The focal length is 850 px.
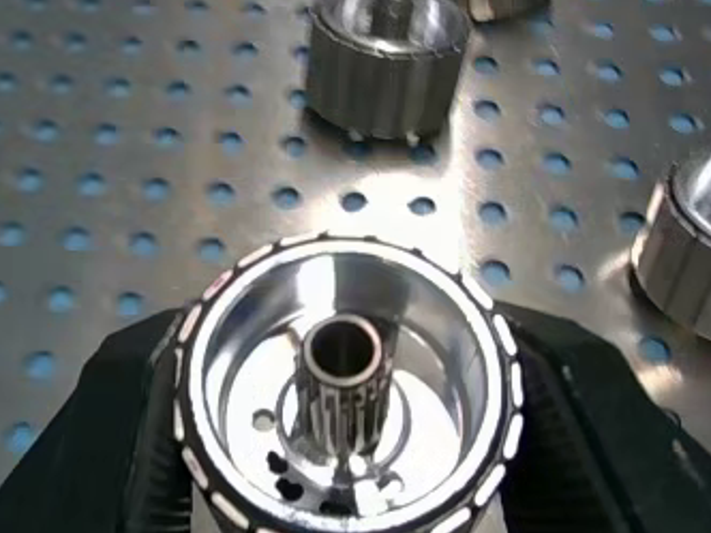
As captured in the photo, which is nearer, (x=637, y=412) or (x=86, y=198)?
(x=637, y=412)

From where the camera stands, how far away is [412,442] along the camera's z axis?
0.095m

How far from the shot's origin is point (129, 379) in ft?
0.273

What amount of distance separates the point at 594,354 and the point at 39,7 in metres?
0.200

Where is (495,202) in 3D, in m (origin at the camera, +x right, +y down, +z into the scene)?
(0.032, -0.015, 0.197)

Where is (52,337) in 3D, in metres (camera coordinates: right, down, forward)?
(-0.065, 0.015, 0.175)

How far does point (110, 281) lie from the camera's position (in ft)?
0.601

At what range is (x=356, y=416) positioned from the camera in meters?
0.089

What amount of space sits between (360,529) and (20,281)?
4.98 inches

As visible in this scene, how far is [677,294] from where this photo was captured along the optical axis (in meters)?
0.170

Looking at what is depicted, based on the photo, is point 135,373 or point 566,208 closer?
point 135,373

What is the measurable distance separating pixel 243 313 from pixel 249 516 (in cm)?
2.3

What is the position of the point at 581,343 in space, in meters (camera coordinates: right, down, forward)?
(0.022, 0.008, 0.088)

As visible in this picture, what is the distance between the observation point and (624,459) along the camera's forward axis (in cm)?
7.4

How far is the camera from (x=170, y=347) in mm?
93

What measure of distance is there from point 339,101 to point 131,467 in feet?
0.441

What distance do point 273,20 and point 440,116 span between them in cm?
5.9

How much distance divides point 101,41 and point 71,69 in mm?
13

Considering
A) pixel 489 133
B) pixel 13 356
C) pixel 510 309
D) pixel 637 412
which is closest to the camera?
pixel 637 412

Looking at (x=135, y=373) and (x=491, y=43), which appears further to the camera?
(x=491, y=43)

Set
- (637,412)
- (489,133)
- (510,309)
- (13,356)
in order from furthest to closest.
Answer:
1. (489,133)
2. (13,356)
3. (510,309)
4. (637,412)

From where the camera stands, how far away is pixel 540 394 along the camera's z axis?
0.086m

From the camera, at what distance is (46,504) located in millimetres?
68
